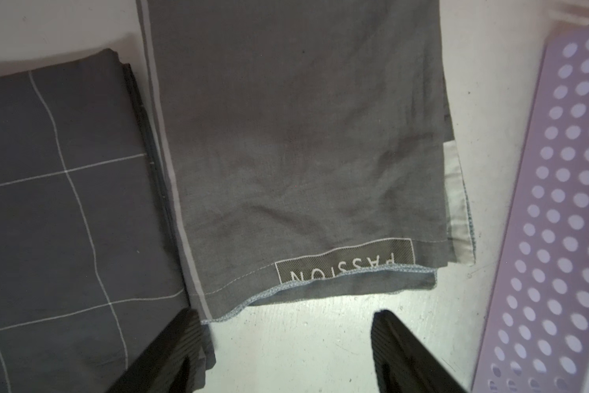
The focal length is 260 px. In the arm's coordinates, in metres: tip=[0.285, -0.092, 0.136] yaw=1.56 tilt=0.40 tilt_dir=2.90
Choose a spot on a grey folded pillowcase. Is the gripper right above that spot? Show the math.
Grey folded pillowcase: at (294, 107)
Spot straight below the gripper: (270, 236)
Error right in the image ≈ 0.018 m
Error up in the image ≈ 0.088 m
Image right, in the arm's axes = (cos(yaw), sin(yaw)) = (cos(1.56), sin(1.56)) = (0.011, 1.000)
Image up, in the arm's axes = (-sin(yaw), cos(yaw)) = (-1.000, 0.011)
Move = error right * image right + error up * image up = 0.018 * (0.011, 1.000) + 0.088 * (-1.000, 0.011) = (-0.088, 0.019) m
Goal = tip + move = (0.285, -0.092) + (-0.088, 0.019) = (0.197, -0.073) m
Distance to move = sqrt((-0.088)^2 + 0.019^2) = 0.090 m
Lined up (within 0.02 m)? 0.090 >= 0.02, so no
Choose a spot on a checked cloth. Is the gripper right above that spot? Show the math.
Checked cloth: at (28, 209)
Spot straight below the gripper: (270, 236)
Error right in the image ≈ -0.170 m
Error up in the image ≈ 0.021 m
Image right, in the arm's axes = (cos(yaw), sin(yaw)) = (cos(1.56), sin(1.56)) = (0.011, 1.000)
Image up, in the arm's axes = (-sin(yaw), cos(yaw)) = (-1.000, 0.011)
Move = error right * image right + error up * image up = -0.170 * (0.011, 1.000) + 0.021 * (-1.000, 0.011) = (-0.023, -0.170) m
Goal = tip + move = (0.285, -0.092) + (-0.023, -0.170) = (0.262, -0.262) m
Distance to move = sqrt((-0.023)^2 + (-0.170)^2) = 0.172 m
Lined up (within 0.02 m)? 0.172 >= 0.02, so no
